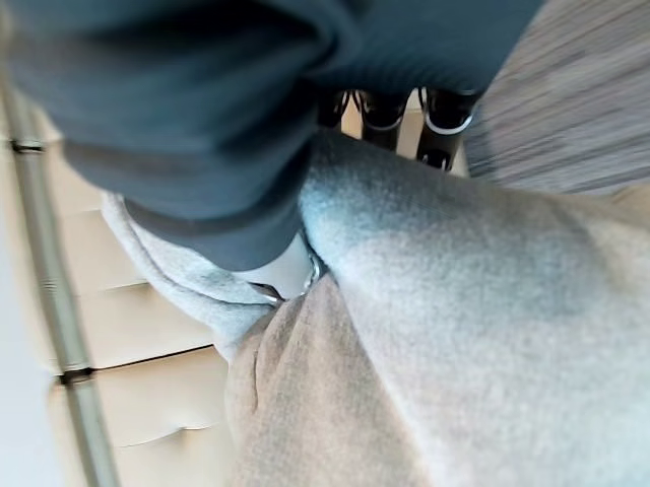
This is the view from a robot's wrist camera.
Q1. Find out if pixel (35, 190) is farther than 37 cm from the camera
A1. Yes.

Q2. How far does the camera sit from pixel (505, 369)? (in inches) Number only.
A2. 3

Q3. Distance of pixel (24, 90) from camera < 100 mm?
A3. Yes.

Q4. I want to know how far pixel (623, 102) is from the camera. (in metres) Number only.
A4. 0.47

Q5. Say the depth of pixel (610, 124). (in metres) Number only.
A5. 0.48

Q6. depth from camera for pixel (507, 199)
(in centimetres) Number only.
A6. 9

